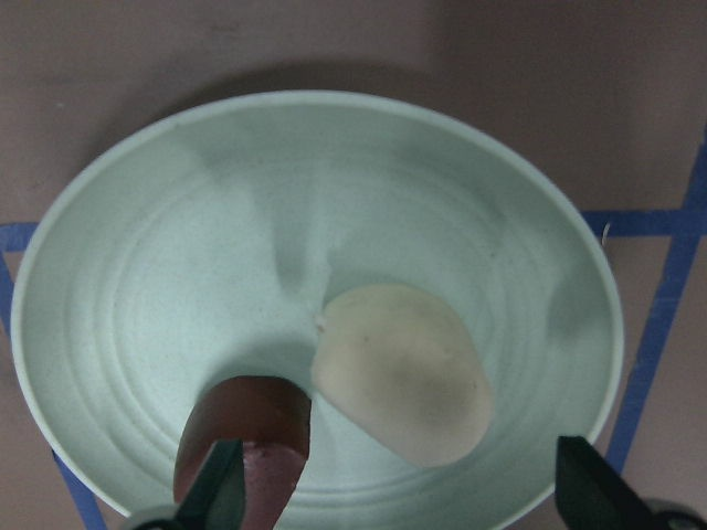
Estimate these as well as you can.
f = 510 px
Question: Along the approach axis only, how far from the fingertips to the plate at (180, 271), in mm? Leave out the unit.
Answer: 19

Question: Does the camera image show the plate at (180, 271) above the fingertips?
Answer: yes

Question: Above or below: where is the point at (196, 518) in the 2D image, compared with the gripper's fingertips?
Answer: below

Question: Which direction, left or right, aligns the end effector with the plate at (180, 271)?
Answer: left

